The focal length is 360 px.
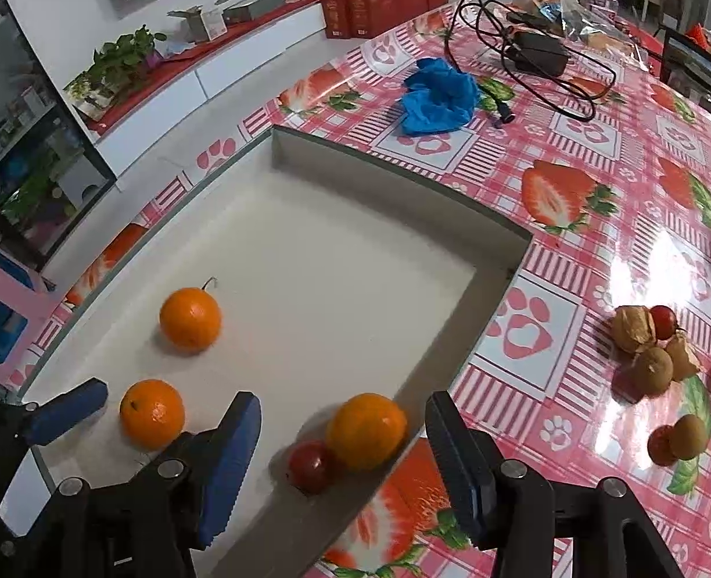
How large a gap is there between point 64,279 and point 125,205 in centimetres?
37.6

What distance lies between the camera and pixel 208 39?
50.55 inches

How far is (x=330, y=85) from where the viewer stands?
1.027 ft

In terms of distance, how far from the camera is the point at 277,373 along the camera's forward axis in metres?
0.18

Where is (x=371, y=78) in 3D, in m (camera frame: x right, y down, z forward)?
(0.019, -0.225, 0.337)

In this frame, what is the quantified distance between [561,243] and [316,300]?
0.542 feet

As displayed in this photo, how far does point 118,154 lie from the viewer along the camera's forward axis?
44.49 inches

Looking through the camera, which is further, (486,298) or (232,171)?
(232,171)

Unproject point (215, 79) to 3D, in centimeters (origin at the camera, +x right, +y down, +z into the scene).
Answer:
(-62.6, -96.5, 134.2)

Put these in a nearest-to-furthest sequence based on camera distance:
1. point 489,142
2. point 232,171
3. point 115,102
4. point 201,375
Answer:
point 201,375
point 232,171
point 489,142
point 115,102

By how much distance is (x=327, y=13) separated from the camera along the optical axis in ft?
5.38

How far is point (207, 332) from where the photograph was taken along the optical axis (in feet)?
0.60

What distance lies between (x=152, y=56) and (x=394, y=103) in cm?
150.9

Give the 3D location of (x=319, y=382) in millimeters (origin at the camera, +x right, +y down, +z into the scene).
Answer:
(-19, 48, 179)

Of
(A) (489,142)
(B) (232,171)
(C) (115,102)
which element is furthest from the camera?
(C) (115,102)

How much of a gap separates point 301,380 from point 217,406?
0.05 meters

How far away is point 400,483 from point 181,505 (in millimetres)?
115

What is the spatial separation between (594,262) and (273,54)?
1.90 m

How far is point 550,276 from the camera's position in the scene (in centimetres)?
19.9

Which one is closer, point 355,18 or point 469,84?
point 469,84

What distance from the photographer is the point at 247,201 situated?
0.840ft

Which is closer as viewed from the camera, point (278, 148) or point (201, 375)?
point (201, 375)

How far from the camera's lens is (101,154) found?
1.06 metres
